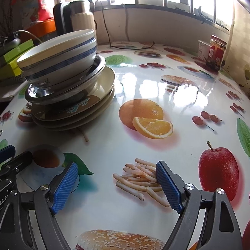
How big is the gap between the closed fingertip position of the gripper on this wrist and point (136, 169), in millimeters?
23

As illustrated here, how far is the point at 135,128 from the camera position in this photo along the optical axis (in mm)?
153

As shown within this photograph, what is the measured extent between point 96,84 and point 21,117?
0.588 feet

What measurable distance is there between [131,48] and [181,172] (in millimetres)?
460

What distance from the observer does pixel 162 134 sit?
5.77 inches

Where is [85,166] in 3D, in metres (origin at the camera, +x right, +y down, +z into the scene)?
(-0.044, 0.047, 0.121)

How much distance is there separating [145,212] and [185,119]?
5.38 inches

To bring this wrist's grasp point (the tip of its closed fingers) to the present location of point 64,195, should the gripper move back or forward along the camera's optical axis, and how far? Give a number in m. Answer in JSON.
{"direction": "back", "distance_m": 0.054}

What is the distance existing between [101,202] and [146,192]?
46 mm

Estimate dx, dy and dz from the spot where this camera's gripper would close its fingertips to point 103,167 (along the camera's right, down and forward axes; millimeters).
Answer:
(-14, 4, -6)

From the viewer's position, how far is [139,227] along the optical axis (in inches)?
3.17

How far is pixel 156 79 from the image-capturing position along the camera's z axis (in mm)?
232

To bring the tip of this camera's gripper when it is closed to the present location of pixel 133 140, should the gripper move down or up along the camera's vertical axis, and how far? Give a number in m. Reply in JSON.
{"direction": "up", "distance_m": 0.023}

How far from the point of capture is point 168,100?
0.188 meters

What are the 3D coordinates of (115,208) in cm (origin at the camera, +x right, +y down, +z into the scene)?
(-0.8, 8.0, 9.4)

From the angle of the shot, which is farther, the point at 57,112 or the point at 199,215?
the point at 57,112

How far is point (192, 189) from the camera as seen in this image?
65 millimetres

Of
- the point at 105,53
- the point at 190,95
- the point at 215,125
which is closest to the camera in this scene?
the point at 215,125

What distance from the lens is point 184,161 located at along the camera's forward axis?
0.122 meters

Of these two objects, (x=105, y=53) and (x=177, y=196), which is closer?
(x=177, y=196)

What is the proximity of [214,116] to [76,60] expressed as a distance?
0.749 feet

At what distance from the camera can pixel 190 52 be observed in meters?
0.439

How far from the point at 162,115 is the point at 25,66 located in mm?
188

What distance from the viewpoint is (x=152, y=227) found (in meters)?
0.079

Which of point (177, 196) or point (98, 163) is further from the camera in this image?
point (98, 163)

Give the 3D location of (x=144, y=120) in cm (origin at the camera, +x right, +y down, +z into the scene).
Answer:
(2.7, -0.5, 16.1)

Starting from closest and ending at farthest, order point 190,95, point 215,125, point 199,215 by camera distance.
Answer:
point 199,215 → point 215,125 → point 190,95
